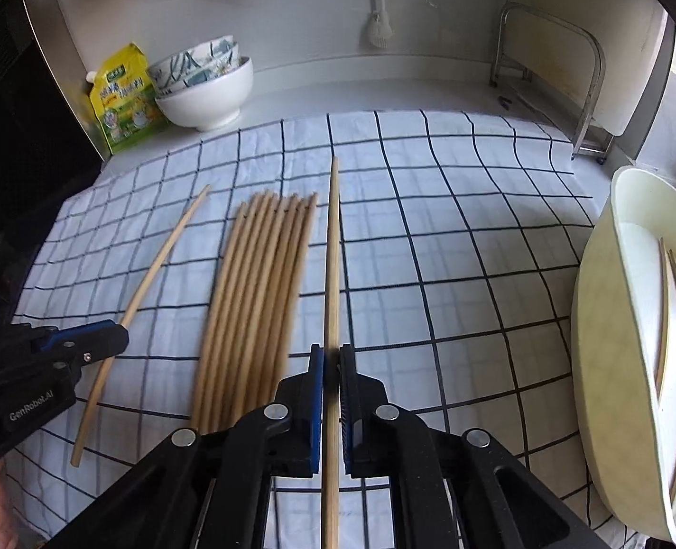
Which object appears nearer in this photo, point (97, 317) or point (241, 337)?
point (241, 337)

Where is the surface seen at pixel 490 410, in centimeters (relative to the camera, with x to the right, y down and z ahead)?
(8.5, 7.4, 13.3)

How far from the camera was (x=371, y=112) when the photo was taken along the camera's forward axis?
255 mm

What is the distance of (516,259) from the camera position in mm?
183

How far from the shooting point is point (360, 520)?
0.357 ft

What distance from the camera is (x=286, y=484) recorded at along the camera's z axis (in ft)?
0.40

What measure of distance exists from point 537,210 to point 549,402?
159 millimetres

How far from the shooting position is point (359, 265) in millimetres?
192

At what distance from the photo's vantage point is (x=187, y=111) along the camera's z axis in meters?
0.28

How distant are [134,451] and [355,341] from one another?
16.5 cm

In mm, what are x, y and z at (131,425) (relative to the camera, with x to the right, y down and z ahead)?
(-138, 100, 139)

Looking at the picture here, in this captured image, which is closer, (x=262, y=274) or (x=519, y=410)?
(x=519, y=410)

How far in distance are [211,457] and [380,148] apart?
26.7 centimetres

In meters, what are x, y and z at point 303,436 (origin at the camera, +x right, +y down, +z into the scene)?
(-0.009, 0.044, 0.070)

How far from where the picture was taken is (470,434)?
0.07 meters

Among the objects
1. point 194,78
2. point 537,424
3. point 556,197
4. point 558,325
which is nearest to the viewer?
point 537,424

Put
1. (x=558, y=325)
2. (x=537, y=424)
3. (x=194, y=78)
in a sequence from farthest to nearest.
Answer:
(x=194, y=78) → (x=558, y=325) → (x=537, y=424)

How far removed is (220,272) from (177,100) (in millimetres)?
237

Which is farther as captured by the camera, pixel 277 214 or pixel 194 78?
pixel 194 78

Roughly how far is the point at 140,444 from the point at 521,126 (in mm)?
430

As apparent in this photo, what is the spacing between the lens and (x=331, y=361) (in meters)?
0.12

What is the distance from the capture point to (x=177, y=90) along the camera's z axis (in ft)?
0.82

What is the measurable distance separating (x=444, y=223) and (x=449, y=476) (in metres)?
0.18
